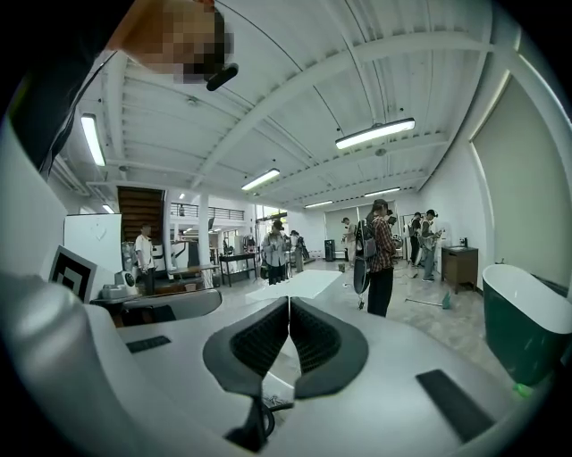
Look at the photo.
The surface at (235,196) has a depth from the camera of 4.05m.
The camera's distance to the surface at (325,223) is greater than its distance to the surface at (206,276) by 2.02m.
The Euclidean distance from the surface at (283,203) to the surface at (401,147) measures 4.08m.
The surface at (206,276) and the surface at (325,223) are 4.44m apart.
The camera sees the surface at (221,286) at a depth of 3.44m.
The camera's distance to the surface at (401,147) comes out to 1.85m.
